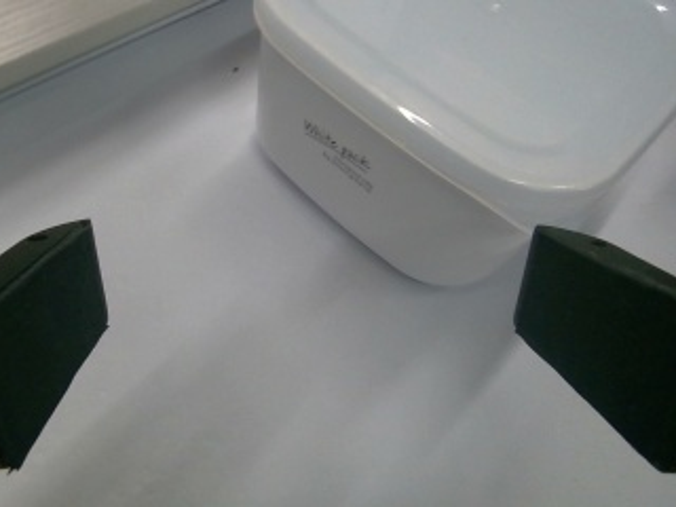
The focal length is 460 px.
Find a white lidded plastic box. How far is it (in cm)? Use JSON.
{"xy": [474, 117], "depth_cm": 10.8}
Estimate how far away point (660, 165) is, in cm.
20.6
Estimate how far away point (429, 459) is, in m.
0.131
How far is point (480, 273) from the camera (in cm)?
14.7
